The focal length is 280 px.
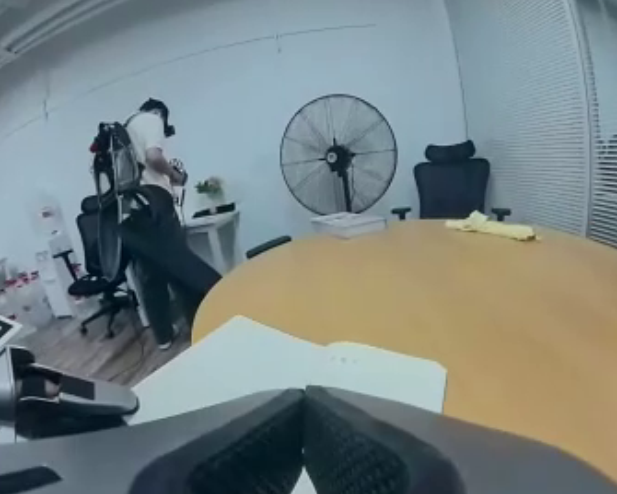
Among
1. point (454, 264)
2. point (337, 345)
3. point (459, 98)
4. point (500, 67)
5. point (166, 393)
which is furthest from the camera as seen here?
point (459, 98)

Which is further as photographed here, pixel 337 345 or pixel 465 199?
pixel 465 199

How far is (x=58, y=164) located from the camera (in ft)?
7.475

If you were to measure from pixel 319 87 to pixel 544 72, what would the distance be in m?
1.582

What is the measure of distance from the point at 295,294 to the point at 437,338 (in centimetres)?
27.8

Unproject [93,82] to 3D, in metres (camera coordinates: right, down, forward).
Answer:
(-2.113, -1.626, 2.088)

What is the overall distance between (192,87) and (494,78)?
7.541ft

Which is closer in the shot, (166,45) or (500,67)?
(500,67)

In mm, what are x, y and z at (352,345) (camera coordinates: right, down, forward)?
(55, 122, 331)

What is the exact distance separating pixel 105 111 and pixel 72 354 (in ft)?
7.146

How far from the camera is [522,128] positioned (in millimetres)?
1273

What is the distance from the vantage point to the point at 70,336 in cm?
195.5

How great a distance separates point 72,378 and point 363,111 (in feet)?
5.835

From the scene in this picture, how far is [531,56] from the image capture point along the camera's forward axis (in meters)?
1.051

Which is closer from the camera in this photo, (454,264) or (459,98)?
(454,264)

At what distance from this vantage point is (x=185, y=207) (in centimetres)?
233.7

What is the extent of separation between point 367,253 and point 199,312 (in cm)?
43.4

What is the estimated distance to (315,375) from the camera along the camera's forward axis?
0.960 ft

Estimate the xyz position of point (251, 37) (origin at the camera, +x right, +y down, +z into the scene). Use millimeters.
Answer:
(-479, -1762, 1999)

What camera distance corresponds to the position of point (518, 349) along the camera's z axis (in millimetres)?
279

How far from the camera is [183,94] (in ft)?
6.969

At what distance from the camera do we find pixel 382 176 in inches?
66.38

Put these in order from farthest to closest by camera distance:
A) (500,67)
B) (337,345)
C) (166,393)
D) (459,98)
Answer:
(459,98), (500,67), (337,345), (166,393)
